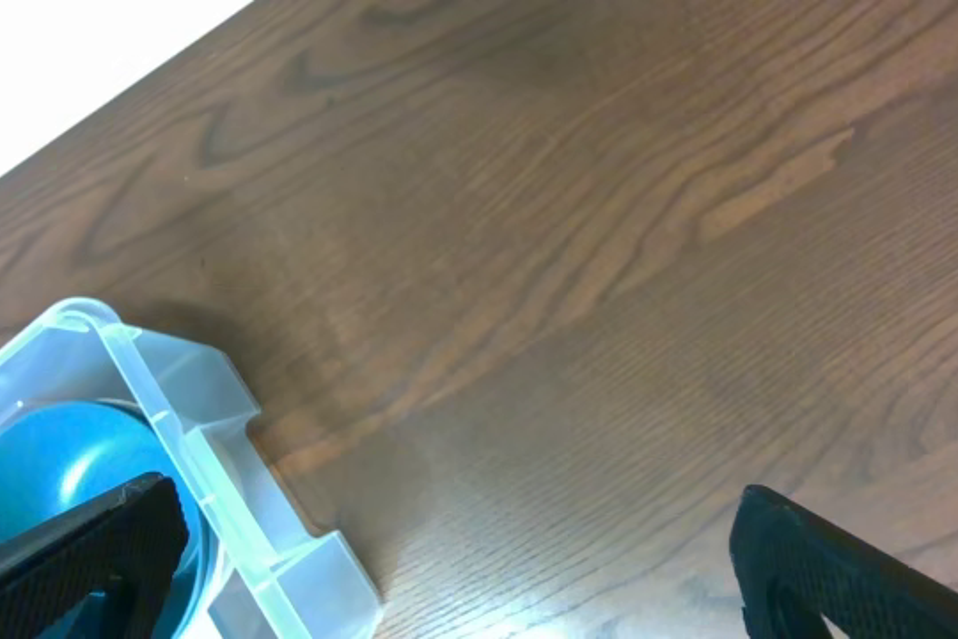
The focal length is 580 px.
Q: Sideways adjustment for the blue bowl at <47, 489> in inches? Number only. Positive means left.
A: 11.0
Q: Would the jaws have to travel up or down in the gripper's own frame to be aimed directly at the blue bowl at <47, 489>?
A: down
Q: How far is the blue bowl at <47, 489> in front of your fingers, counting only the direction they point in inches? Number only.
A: 9.2
